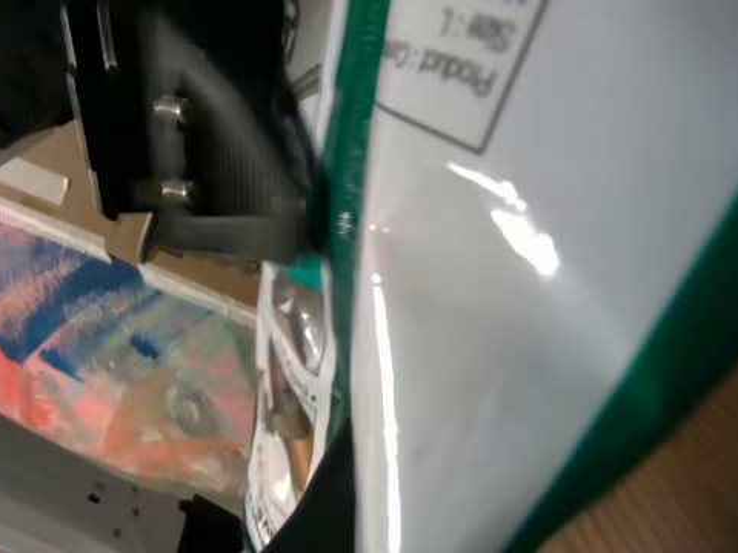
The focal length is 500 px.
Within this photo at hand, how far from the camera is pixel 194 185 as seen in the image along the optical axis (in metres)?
0.12

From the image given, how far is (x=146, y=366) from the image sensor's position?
0.95 meters

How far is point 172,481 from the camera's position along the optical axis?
105.1 cm

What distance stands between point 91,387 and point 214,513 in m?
0.69

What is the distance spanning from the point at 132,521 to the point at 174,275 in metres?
0.60

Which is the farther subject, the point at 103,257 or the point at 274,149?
the point at 103,257

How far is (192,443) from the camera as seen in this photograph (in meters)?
1.02

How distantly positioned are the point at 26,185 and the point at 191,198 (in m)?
0.85

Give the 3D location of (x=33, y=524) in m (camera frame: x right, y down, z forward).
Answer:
(-0.203, 0.150, 0.302)

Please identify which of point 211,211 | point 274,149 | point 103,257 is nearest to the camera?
point 274,149

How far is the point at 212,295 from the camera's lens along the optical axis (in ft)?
2.98

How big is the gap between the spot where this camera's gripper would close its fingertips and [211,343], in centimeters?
90.5

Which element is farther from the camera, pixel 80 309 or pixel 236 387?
pixel 236 387

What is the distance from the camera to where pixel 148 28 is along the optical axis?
114 mm

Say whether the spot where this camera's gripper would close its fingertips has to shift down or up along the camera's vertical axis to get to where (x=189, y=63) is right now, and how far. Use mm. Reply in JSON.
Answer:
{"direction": "up", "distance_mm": 79}

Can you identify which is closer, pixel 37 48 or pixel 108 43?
pixel 108 43

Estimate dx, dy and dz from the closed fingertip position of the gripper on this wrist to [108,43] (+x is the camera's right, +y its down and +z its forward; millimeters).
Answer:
(-66, -93, 29)

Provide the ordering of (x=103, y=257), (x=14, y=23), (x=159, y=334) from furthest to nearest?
(x=159, y=334) > (x=103, y=257) > (x=14, y=23)

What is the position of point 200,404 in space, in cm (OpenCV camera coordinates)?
(-33.4, 25.4, 99.2)

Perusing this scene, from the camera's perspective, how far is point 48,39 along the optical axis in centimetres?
18.1

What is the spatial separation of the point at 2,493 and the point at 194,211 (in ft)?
0.95

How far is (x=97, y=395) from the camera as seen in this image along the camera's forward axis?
0.96 m

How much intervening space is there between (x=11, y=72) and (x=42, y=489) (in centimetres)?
25.8

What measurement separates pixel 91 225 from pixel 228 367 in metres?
0.35

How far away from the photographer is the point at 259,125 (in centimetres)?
9.1

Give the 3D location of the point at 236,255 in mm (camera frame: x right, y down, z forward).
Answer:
(-29, -4, 107)
